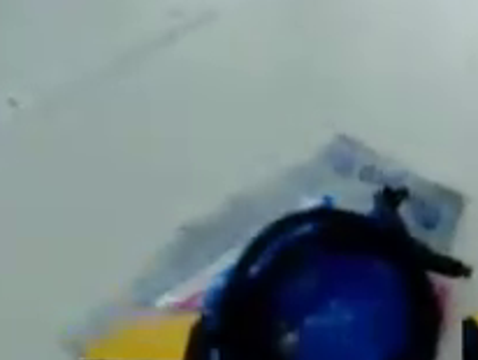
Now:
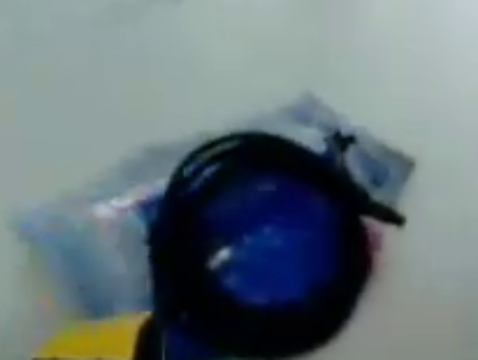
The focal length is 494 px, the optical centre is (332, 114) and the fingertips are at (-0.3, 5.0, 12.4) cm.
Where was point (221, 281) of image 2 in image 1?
out of view
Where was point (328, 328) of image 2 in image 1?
out of view
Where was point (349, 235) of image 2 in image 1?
[417, 297]
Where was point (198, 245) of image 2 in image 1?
[263, 330]
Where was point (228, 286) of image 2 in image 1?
out of view
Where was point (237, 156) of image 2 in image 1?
[285, 224]
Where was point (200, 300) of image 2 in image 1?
out of view
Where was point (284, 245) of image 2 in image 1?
[354, 319]
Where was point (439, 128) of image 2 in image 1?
[472, 139]
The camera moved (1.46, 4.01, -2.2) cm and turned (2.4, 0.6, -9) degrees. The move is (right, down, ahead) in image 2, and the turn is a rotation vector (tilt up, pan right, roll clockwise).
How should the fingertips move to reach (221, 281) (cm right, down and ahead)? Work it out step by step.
In image 1: out of view, so can't triangulate
Depth ≈ 21.5 cm
Right of the camera ≈ -5.2 cm
Down from the camera ≈ 7.7 cm
Offset = (right, down, depth) − fingertips = (-5.2, 7.7, 21.5) − (-0.3, 5.0, 12.4) = (-4.9, 2.7, 9.1) cm
Would the fingertips close on that exact spot? no
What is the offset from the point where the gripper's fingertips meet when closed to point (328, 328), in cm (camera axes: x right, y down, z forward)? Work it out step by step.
In image 1: out of view, so can't triangulate
Depth ≈ 21.9 cm
Right of the camera ≈ -0.2 cm
Down from the camera ≈ 10.2 cm
Offset = (right, down, depth) − fingertips = (-0.2, 10.2, 21.9) − (-0.3, 5.0, 12.4) = (0.1, 5.2, 9.5) cm
Would the fingertips close on that exact spot? no
